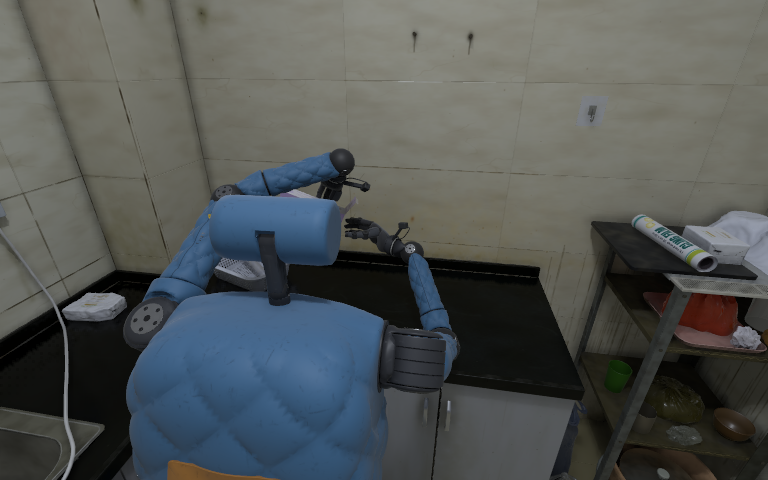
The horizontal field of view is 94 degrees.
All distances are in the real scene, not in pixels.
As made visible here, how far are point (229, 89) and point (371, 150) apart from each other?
572mm

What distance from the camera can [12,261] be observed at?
1060mm

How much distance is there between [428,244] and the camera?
4.854ft

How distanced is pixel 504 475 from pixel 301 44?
157.9 centimetres

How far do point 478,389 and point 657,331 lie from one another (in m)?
0.532

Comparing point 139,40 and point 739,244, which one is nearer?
point 739,244

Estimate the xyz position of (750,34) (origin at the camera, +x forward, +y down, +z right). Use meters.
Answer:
(1.029, -0.584, 1.042)

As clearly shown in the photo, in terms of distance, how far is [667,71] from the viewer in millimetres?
1098

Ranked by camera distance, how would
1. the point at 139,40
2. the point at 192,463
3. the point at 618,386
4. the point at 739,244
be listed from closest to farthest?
the point at 192,463 < the point at 739,244 < the point at 139,40 < the point at 618,386

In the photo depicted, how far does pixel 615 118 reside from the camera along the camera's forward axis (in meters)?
1.174

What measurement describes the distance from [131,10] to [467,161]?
1168 mm

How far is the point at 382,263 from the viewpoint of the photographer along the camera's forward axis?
1.537m

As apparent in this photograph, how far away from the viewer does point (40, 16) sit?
1.033 m

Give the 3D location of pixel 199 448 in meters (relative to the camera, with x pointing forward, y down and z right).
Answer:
(0.516, 0.297, -0.263)

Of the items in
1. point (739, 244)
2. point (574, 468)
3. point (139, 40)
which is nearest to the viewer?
point (739, 244)

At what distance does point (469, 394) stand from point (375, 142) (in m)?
0.902

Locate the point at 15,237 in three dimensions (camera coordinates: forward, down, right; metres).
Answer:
(1.063, -0.007, -1.083)

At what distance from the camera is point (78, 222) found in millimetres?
1246

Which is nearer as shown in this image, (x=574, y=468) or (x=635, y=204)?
(x=635, y=204)

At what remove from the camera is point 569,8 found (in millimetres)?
1072

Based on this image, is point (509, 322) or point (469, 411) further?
point (509, 322)

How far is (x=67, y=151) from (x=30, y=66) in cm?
25.3

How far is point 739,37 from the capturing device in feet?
3.397
